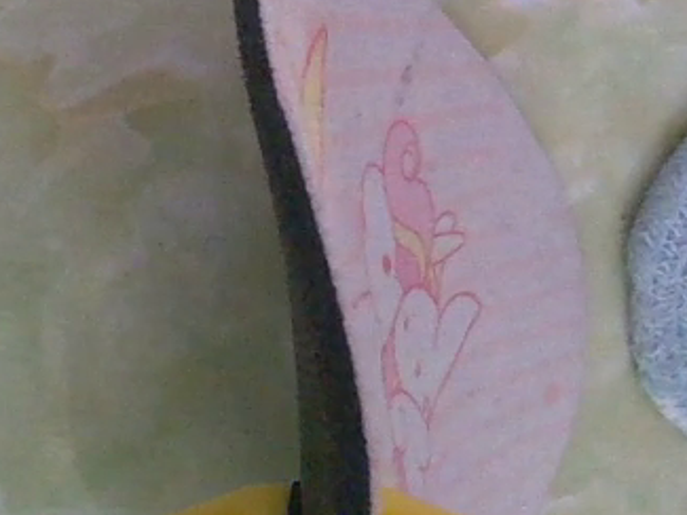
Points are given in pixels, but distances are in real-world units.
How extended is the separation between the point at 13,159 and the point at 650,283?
146 millimetres

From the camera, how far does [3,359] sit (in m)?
0.16

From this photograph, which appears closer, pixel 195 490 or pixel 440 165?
pixel 440 165

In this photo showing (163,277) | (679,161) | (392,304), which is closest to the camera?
(392,304)

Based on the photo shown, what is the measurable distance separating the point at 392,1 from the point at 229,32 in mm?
33

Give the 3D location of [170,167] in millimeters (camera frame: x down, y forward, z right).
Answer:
(-18, 164, -35)

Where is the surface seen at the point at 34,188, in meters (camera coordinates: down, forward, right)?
(-0.013, 0.156, -0.059)

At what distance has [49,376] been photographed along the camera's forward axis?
16.7cm

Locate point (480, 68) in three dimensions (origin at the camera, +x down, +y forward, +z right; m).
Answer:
(-0.040, 0.174, 0.029)

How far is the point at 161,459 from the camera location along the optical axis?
17.9cm

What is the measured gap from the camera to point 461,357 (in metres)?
0.17

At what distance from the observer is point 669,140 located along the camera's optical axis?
20.0 cm

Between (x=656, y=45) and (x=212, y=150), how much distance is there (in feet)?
0.35

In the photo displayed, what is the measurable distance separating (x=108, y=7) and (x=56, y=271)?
52 millimetres

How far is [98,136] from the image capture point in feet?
0.52

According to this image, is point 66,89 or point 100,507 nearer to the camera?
point 66,89

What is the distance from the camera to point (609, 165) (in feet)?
0.65

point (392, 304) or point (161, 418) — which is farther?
point (161, 418)

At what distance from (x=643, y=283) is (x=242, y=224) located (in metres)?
0.10

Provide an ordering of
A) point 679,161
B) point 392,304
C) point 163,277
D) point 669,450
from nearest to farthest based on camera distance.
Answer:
point 392,304, point 163,277, point 679,161, point 669,450

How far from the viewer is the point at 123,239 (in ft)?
0.54

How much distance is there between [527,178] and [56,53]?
0.10 metres

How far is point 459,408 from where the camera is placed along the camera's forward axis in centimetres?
16.4
